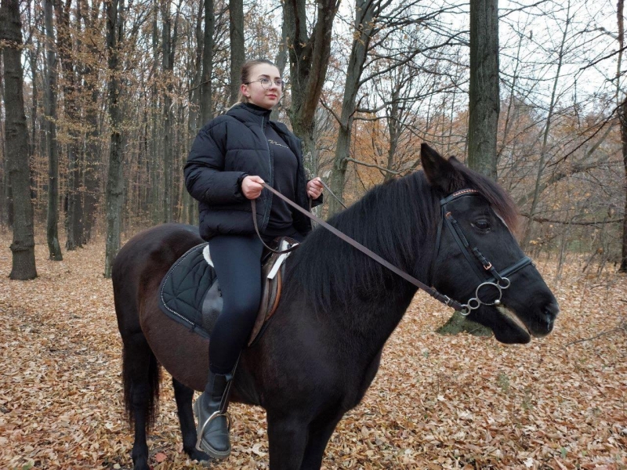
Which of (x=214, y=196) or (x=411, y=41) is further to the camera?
(x=411, y=41)

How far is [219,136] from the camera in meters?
2.45

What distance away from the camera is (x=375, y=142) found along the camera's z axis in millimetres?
18891

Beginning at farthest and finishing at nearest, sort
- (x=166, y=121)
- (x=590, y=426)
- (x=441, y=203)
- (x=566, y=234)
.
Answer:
(x=166, y=121)
(x=566, y=234)
(x=590, y=426)
(x=441, y=203)

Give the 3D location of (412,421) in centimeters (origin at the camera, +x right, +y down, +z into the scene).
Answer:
(115, 217, 437)

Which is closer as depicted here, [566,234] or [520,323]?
[520,323]

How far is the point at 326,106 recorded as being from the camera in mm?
11344

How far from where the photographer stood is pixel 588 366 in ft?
19.7

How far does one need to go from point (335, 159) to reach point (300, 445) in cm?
1070

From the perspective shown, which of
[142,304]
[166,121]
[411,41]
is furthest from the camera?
[166,121]

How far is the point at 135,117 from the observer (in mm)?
25172

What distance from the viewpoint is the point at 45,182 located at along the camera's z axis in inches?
1198

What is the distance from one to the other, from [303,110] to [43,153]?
99.2ft

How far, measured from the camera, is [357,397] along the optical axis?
7.26ft

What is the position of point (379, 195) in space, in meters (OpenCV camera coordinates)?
(0.38, -0.23, 2.19)

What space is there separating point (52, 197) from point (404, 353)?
1534cm

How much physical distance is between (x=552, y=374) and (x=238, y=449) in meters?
4.74

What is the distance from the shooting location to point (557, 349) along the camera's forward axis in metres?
6.73

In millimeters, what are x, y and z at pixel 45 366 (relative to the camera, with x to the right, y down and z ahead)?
(-3882, 1904, 5465)

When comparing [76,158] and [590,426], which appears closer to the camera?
[590,426]

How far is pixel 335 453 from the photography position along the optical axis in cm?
378

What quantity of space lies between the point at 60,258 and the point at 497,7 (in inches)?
673

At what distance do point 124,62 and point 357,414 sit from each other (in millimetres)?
12973
